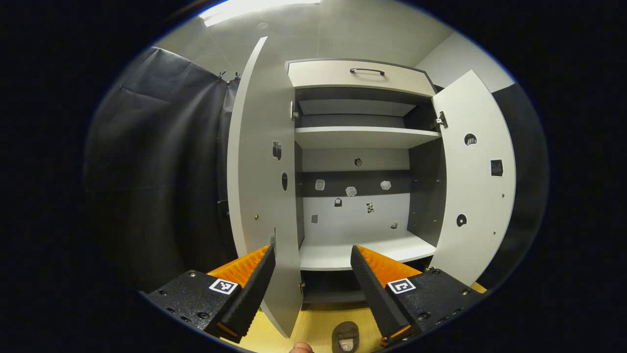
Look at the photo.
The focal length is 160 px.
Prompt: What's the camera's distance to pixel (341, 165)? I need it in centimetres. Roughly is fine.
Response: 67 cm.

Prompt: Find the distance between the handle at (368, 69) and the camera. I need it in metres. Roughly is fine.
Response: 0.36 m.

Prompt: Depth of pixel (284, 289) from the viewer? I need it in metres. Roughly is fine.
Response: 0.23 m.

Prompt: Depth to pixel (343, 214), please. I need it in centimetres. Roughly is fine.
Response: 67 cm.

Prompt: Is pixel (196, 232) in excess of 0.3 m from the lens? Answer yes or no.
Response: Yes.

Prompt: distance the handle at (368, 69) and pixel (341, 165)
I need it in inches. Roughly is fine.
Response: 18 in.

